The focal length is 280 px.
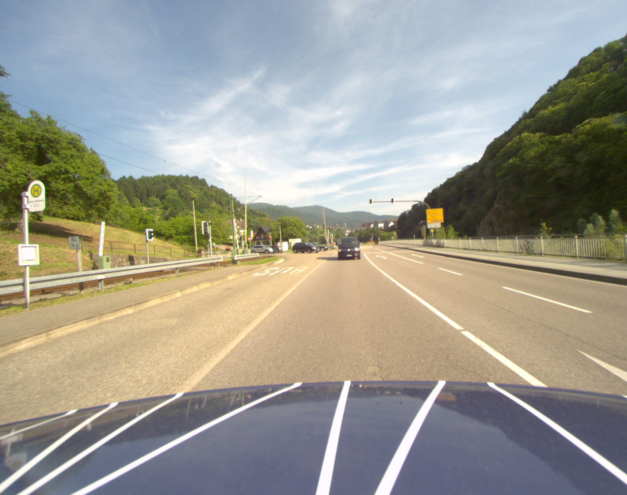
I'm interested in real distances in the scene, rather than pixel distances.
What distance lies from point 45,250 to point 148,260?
16.5 feet

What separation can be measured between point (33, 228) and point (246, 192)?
69.5 ft

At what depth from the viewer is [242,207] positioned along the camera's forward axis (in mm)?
34332

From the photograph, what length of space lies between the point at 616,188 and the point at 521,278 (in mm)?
95930

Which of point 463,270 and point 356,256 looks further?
point 356,256

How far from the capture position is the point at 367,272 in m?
14.4

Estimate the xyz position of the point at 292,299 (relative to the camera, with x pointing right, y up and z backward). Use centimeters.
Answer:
(-55, -154, -855)

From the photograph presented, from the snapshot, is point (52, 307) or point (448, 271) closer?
point (52, 307)

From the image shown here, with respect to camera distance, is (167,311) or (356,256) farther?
(356,256)

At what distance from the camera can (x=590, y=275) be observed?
8702 millimetres

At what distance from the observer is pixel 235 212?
114 feet

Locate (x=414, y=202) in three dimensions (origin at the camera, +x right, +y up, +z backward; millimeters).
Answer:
(14271, 6209, -36989)

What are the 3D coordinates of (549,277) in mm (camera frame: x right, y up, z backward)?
(9265, -1203, -9842)

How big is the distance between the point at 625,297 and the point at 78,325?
1281 cm

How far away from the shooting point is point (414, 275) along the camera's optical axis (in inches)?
494

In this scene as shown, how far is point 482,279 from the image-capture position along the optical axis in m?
10.4

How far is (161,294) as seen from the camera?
9768 mm

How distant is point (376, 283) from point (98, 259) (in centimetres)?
1705

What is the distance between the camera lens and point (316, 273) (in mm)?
14982

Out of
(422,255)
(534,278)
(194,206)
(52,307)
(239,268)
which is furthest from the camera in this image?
(194,206)

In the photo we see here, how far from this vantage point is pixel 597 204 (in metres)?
68.0

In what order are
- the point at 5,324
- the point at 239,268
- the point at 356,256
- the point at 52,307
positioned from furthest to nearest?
the point at 356,256 → the point at 239,268 → the point at 52,307 → the point at 5,324

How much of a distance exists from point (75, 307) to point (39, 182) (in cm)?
2064
